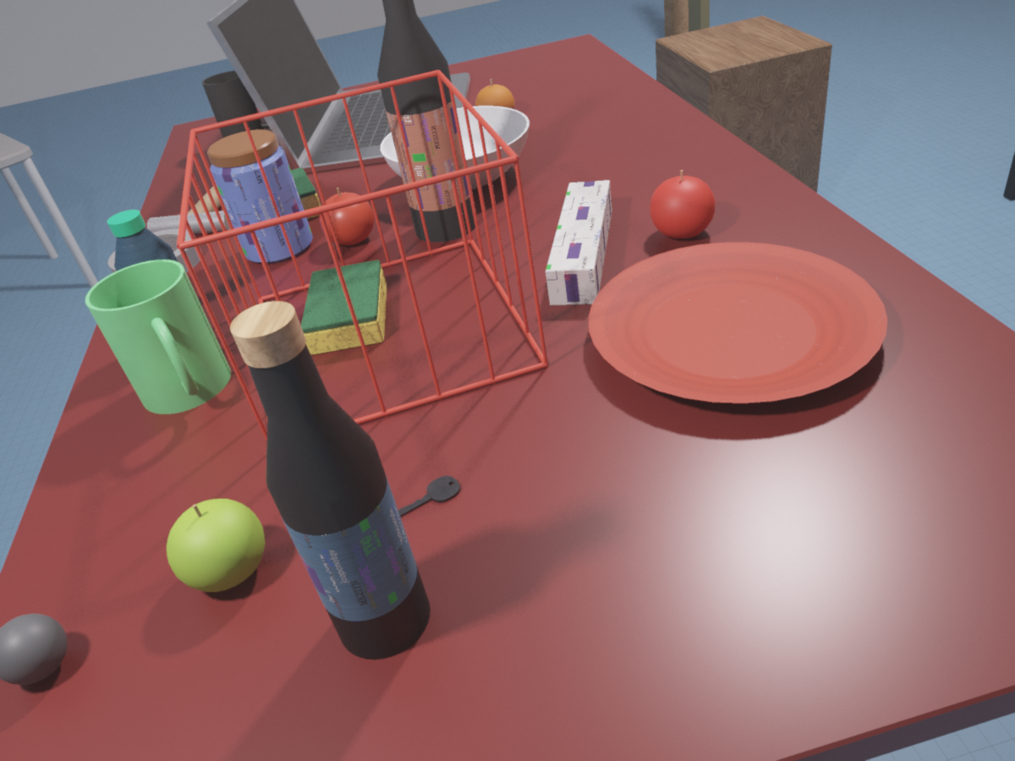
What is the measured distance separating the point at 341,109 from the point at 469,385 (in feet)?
2.776

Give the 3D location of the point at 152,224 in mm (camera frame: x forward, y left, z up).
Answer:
(1015, 466, 205)

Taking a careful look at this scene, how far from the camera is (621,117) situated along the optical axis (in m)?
1.133

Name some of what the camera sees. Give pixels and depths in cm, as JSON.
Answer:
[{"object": "mug", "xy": [159, 333], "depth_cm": 63.9}, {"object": "jar", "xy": [254, 194], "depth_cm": 86.3}]

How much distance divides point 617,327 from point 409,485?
23.6 centimetres

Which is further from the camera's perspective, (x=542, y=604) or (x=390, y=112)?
(x=390, y=112)

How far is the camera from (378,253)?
0.903m

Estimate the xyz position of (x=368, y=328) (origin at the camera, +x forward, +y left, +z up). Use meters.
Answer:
(0.738, 0.133, 0.050)

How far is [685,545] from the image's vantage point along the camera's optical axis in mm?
506

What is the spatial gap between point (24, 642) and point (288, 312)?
0.979ft

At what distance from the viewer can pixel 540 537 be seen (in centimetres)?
52.9

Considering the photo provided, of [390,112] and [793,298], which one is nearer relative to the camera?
[793,298]

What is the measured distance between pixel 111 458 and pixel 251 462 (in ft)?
0.447

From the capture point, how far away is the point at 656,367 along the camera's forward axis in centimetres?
64.2

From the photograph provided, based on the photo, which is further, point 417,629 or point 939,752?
point 939,752

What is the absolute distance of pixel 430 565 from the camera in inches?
20.65

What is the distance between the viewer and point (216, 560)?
50.0 cm

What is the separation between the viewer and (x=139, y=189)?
10.399 ft
